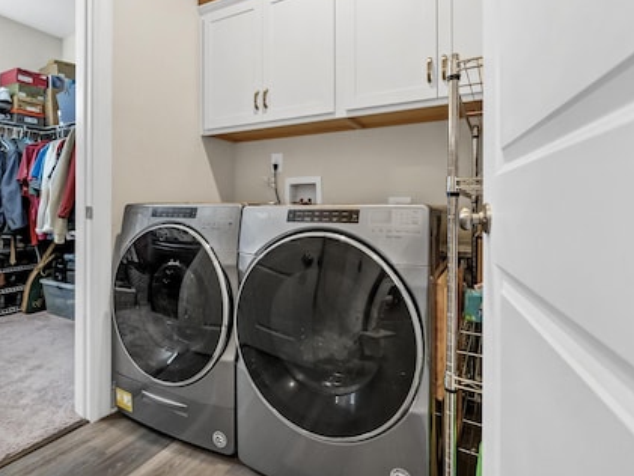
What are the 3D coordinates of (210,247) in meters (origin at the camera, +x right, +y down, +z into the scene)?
(-0.40, 0.03, 1.41)

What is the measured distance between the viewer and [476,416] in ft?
4.40

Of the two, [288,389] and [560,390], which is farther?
[288,389]

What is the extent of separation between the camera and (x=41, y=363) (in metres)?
2.21

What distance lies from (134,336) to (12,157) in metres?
2.38

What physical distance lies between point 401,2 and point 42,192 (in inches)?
99.8

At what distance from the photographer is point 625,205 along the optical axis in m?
0.24

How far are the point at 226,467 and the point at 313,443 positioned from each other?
1.32 ft

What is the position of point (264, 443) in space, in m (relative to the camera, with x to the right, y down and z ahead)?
(-0.18, 0.69, 1.33)

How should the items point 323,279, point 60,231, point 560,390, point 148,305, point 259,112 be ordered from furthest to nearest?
point 60,231
point 259,112
point 148,305
point 323,279
point 560,390

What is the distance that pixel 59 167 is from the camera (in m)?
2.32

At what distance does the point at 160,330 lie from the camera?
1550 millimetres

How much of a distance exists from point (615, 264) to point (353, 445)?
1095 mm

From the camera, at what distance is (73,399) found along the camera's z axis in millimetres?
1810

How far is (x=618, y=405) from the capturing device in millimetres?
267

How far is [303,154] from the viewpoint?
2.12 meters

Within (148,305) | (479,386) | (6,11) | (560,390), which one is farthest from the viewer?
(6,11)

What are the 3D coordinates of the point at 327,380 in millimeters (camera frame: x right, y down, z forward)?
(33, 443, 1208)

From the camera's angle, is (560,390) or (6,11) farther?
(6,11)

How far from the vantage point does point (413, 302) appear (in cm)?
106

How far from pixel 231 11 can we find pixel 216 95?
0.45m

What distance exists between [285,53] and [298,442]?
5.44 feet

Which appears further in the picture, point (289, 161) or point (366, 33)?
point (289, 161)
